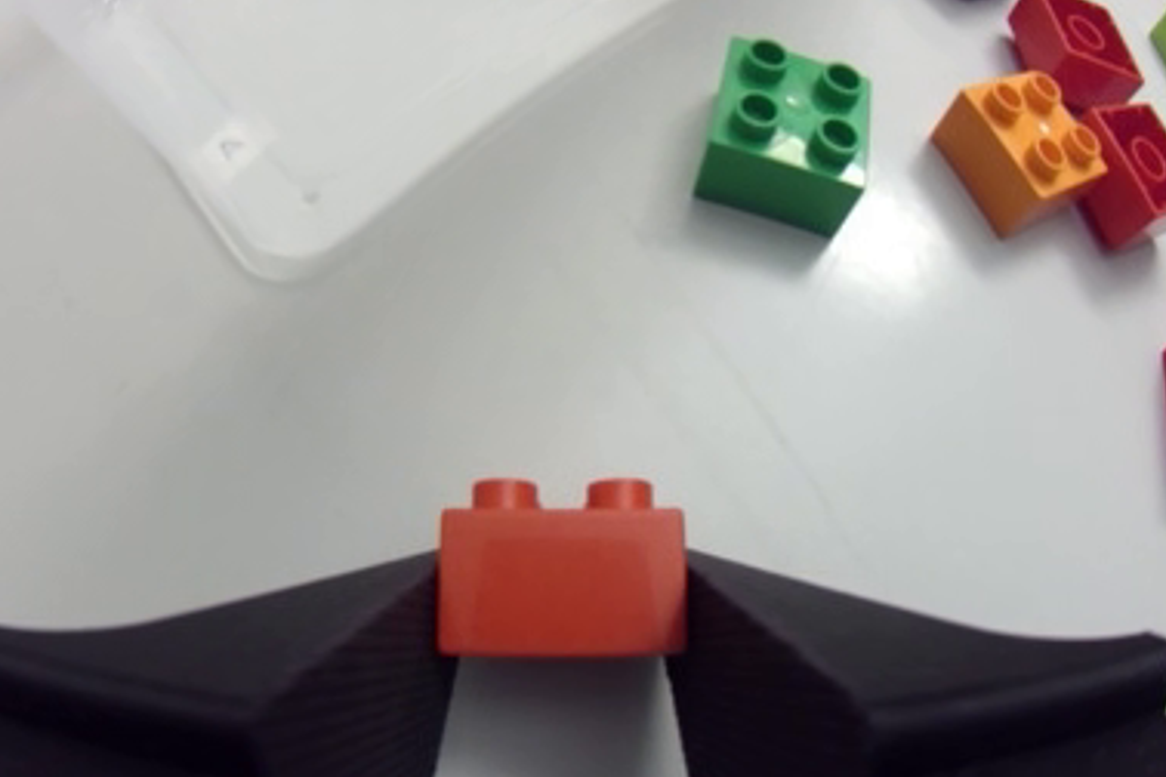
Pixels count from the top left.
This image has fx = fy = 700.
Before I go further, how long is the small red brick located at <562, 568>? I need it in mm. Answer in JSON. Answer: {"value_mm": 31}
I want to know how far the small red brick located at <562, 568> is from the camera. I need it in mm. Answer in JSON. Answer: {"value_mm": 85}
